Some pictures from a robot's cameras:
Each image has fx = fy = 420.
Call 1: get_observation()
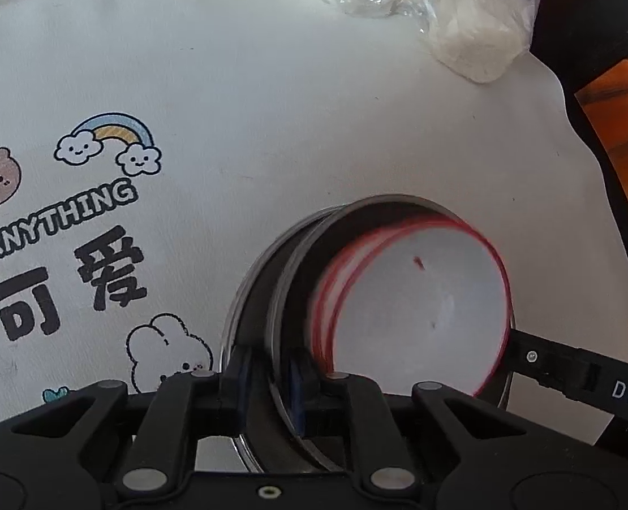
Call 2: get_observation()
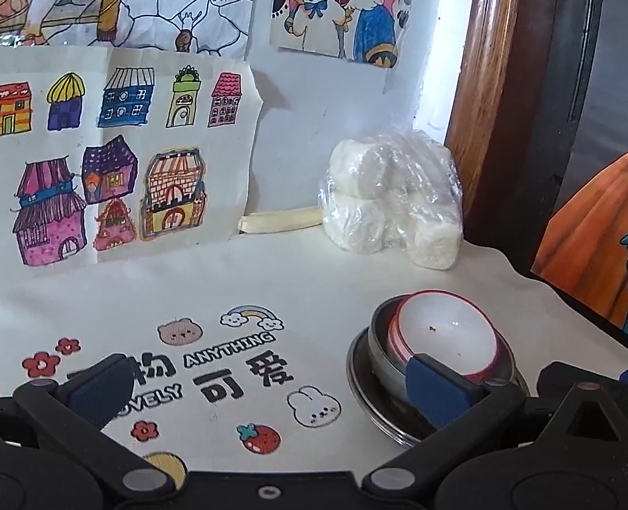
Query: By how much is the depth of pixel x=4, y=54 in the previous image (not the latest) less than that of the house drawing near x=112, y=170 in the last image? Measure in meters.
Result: 0.202 m
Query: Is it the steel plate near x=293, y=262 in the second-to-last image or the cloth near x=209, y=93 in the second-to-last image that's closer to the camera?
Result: the steel plate
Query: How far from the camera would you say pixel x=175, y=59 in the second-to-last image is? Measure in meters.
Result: 0.225 m
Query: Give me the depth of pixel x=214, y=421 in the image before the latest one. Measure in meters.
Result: 0.095 m
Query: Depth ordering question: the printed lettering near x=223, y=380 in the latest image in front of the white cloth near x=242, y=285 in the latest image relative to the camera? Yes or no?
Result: yes
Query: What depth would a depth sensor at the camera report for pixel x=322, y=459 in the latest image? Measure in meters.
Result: 0.269 m
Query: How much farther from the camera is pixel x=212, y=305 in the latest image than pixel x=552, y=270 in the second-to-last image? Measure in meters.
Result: 0.095 m
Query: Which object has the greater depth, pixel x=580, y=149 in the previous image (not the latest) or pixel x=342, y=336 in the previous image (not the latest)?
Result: pixel x=580, y=149 in the previous image (not the latest)
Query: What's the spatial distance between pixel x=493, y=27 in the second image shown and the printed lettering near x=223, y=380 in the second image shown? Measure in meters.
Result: 0.616 m
